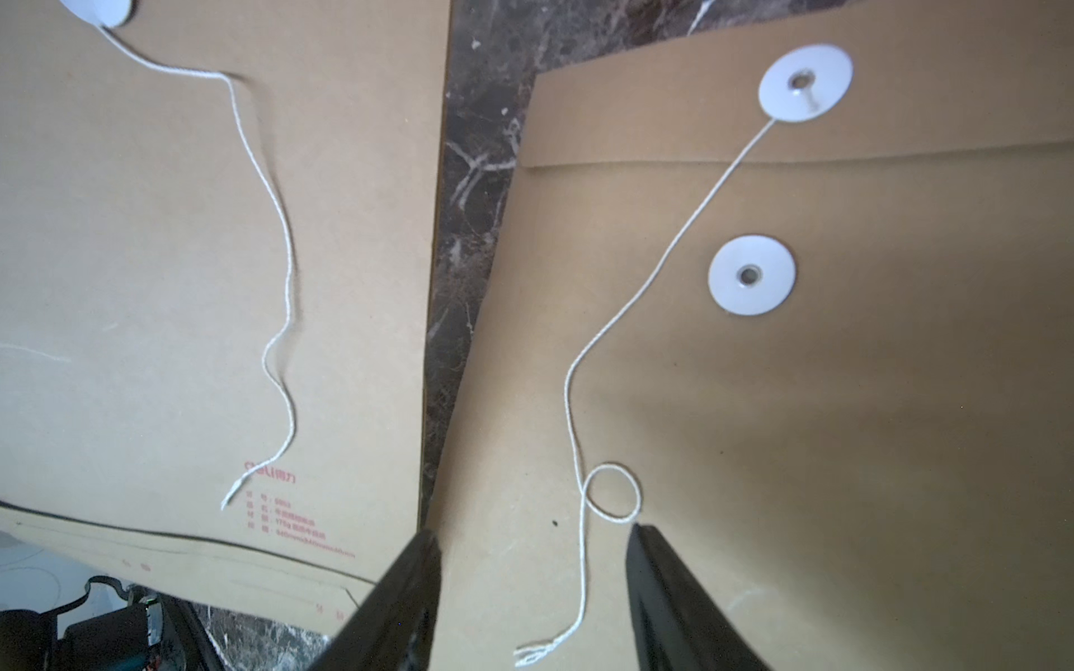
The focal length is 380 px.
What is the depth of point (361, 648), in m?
0.061
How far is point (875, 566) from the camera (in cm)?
10.1
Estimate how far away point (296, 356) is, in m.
0.158
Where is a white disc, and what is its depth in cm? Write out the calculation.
Position in the image: (751, 271)
Edge pixels: (752, 235), (752, 315)
Span in pixels = 315 − 235 = 80 px
True span ≈ 2.5 cm
Distance from the camera = focal length × true span / span in pixels = 380 × 2.5 / 80 = 11.9 cm
